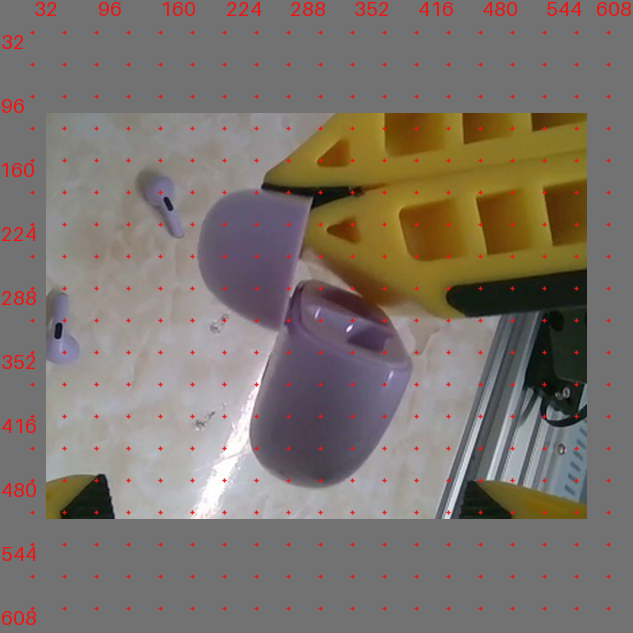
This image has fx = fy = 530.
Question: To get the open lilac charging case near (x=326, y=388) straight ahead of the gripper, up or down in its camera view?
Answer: For pointing at the open lilac charging case near (x=326, y=388), the required shift in the wrist image is up.

